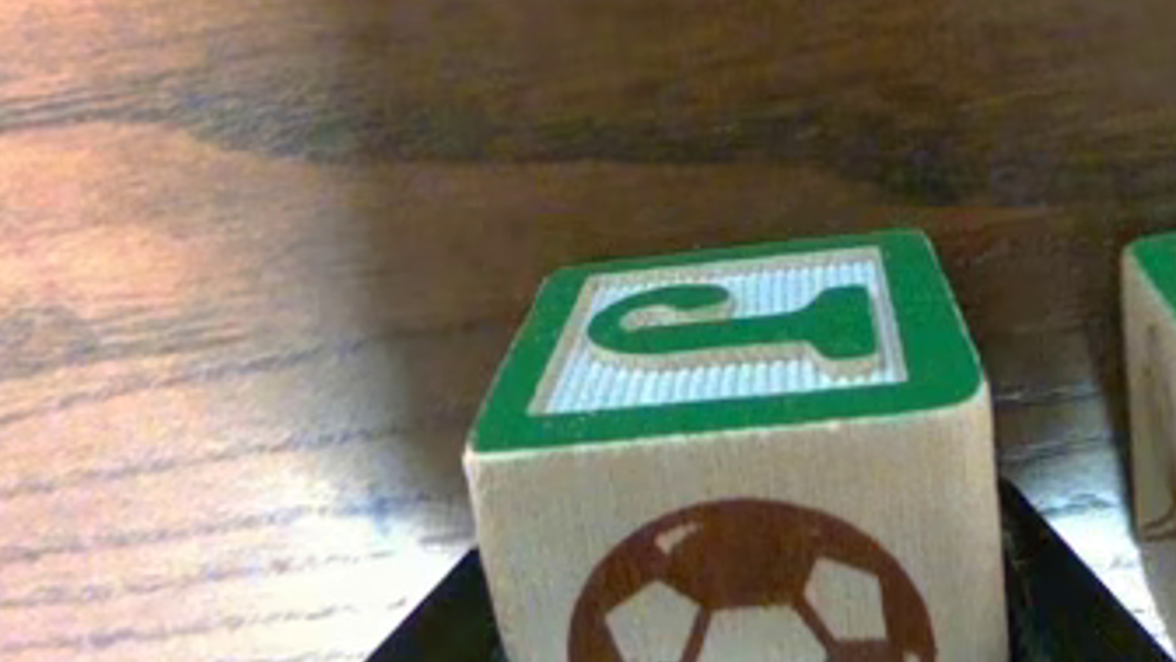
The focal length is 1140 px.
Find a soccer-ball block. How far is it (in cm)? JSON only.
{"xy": [733, 432], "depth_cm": 6.5}
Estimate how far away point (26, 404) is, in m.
0.098
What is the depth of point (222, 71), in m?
0.089
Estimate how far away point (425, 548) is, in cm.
10.0
